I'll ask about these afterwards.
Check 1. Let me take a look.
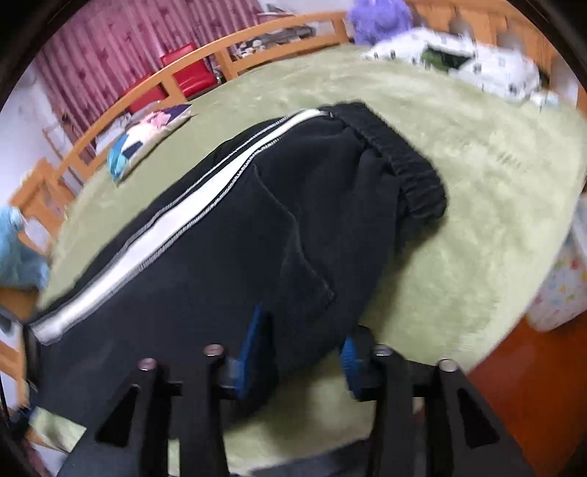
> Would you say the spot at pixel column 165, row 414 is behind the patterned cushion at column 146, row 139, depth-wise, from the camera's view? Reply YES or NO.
NO.
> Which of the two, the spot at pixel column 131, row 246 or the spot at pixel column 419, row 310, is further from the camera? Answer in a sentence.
Of the spot at pixel column 131, row 246 and the spot at pixel column 419, row 310, the more remote from the camera is the spot at pixel column 131, row 246.
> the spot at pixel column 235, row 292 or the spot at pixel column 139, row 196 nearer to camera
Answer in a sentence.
Of the spot at pixel column 235, row 292 and the spot at pixel column 139, row 196, nearest the camera position is the spot at pixel column 235, row 292.
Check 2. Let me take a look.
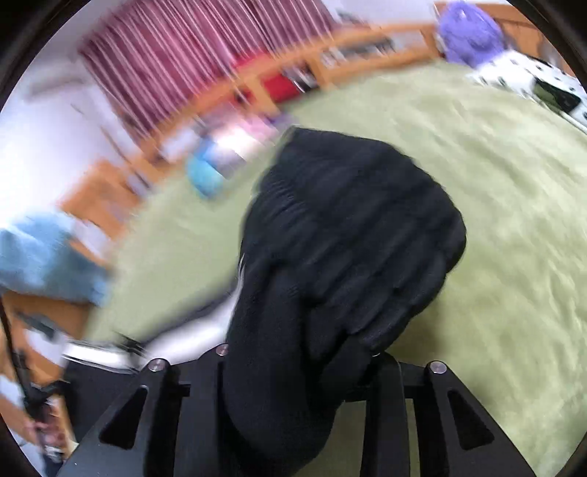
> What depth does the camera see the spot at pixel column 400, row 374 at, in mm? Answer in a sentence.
As far as I can tell, the spot at pixel column 400, row 374 is 67mm from the camera.
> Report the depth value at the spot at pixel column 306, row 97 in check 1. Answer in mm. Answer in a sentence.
The distance between the lens and the spot at pixel column 306, row 97 in check 1 is 412mm.
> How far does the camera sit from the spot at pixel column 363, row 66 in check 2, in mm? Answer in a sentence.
The spot at pixel column 363, row 66 in check 2 appears at a camera distance of 737mm.
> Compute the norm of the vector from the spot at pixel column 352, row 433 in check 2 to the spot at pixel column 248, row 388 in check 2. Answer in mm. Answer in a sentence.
The distance from the spot at pixel column 352, row 433 in check 2 to the spot at pixel column 248, row 388 in check 2 is 125mm.
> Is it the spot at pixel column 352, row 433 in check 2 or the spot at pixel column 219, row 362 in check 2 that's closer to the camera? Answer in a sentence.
Between the spot at pixel column 352, row 433 in check 2 and the spot at pixel column 219, row 362 in check 2, the one more in the foreground is the spot at pixel column 219, row 362 in check 2.
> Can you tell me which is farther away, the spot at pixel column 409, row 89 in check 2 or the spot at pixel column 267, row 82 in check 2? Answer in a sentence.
Of the spot at pixel column 409, row 89 in check 2 and the spot at pixel column 267, row 82 in check 2, the one with the larger depth is the spot at pixel column 267, row 82 in check 2.
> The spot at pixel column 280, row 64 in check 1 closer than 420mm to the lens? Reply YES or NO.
NO.
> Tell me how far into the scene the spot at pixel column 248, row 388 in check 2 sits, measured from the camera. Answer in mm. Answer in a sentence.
The spot at pixel column 248, row 388 in check 2 is at a depth of 64mm.
